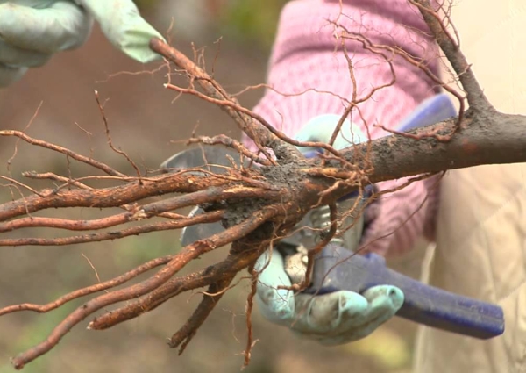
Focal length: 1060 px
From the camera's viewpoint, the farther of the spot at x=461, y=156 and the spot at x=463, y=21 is the spot at x=463, y=21.
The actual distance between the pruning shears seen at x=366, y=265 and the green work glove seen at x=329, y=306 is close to 0.029 m.
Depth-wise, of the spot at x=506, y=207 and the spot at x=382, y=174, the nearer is the spot at x=382, y=174.
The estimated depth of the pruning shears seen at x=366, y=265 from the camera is 0.553 m.
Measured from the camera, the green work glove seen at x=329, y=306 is 0.549 m away.
